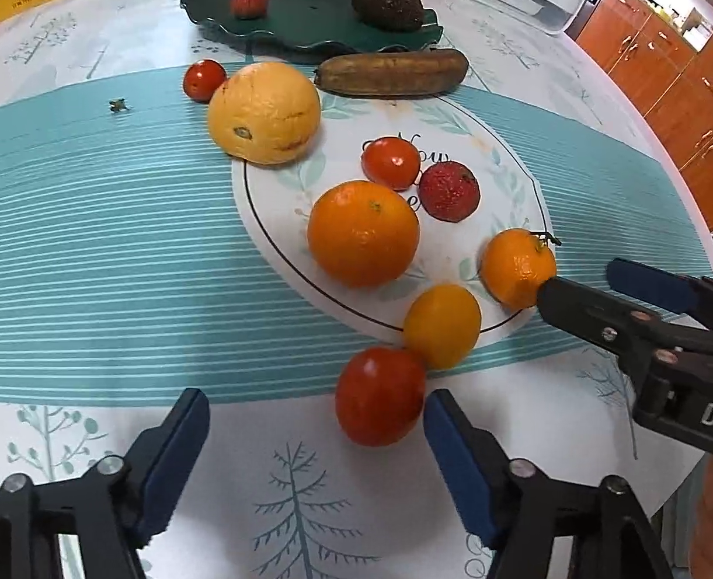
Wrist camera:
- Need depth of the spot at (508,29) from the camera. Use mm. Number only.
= 408
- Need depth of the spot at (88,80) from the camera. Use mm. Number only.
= 178
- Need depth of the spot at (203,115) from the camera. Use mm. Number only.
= 182
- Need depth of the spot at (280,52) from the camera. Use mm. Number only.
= 227
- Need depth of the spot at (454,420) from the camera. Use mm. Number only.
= 92
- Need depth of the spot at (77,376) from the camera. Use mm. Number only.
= 111
